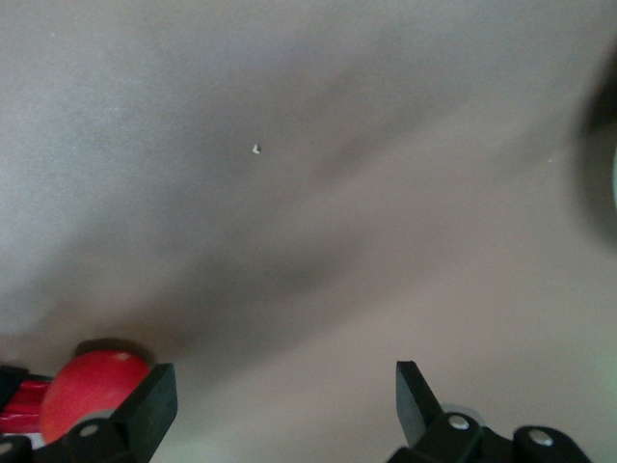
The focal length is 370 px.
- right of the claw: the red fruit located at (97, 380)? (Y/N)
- N
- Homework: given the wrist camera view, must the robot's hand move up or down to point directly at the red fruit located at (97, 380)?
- down
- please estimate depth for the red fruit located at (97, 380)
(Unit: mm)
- 284 mm
